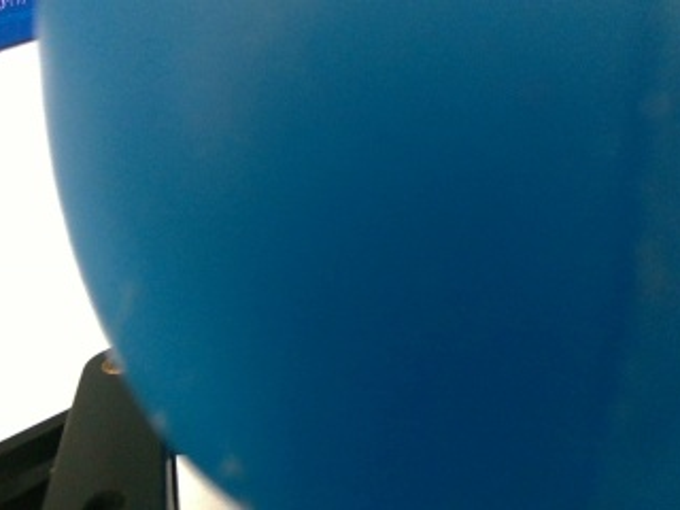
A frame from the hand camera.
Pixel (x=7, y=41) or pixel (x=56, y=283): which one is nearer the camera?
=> Pixel (x=56, y=283).
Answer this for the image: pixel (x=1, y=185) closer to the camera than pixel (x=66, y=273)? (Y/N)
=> N.
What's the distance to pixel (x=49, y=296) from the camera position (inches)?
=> 7.6 in.
